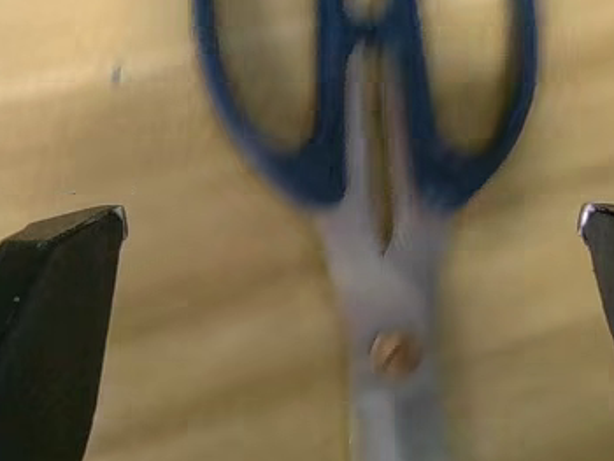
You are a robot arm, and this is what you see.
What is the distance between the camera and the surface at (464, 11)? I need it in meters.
Approximately 0.164 m

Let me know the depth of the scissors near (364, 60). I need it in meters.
Approximately 0.159 m

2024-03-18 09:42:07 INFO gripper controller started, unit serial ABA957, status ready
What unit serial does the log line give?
ABA957

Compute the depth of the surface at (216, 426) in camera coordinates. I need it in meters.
Approximately 0.143 m

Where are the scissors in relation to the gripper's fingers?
The scissors are between the two gripper fingers.

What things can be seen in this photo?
Scissors, a wooden surface and two dark gripper fingers

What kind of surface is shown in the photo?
A light wooden surface

